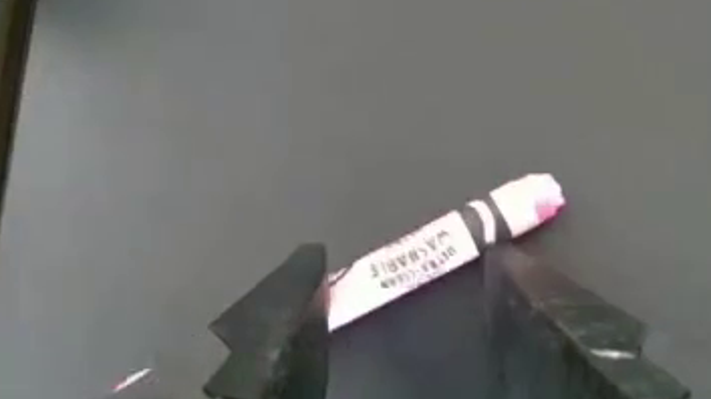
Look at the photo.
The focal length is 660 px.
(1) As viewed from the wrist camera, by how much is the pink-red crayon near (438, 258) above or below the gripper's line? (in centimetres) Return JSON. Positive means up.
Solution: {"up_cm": 0.1}
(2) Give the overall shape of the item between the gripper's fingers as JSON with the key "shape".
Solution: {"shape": "long cylinder"}
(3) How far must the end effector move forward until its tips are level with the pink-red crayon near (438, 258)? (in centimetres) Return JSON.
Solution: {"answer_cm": 0.5}
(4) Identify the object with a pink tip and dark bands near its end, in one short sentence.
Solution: It is a washable crayon in a paper wrapper.
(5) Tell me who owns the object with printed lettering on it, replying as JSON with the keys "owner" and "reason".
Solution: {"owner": null, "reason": "The photo doesn't show who owns it, so I can't tell."}
